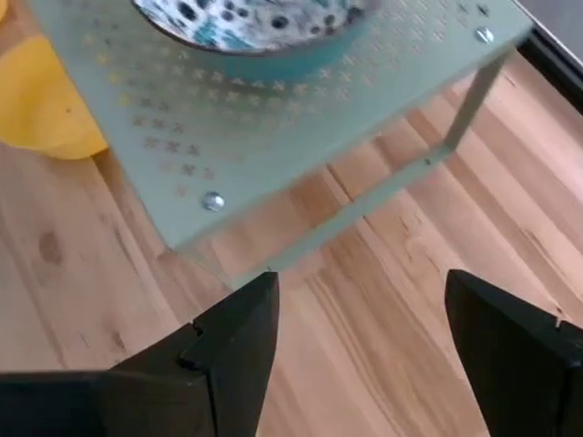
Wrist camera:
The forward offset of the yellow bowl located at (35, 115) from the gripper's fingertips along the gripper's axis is 289 millimeters.
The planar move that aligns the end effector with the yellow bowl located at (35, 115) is 295 millimeters to the left and 17 millimeters up.
